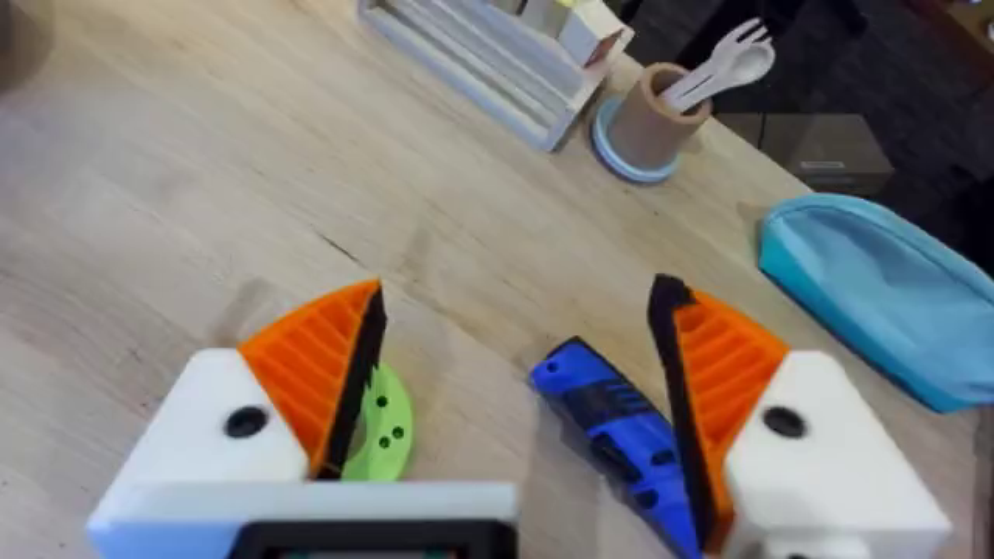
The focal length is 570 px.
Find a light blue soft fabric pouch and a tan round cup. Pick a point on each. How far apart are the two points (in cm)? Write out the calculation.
Light blue soft fabric pouch: pixel (878, 295), depth: about 43.4 cm
Tan round cup: pixel (645, 131), depth: about 42.0 cm
Gap in the image plane: about 22.0 cm
Depth gap = 43.4 - 42.0 = 1.4 cm
Distance = sqrt(gap in the image plane^2 + depth gap^2) = sqrt(22.0^2 + 1.4^2) = 22.0 cm
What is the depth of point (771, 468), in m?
0.106
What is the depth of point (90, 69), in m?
0.348
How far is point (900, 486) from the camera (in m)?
0.101
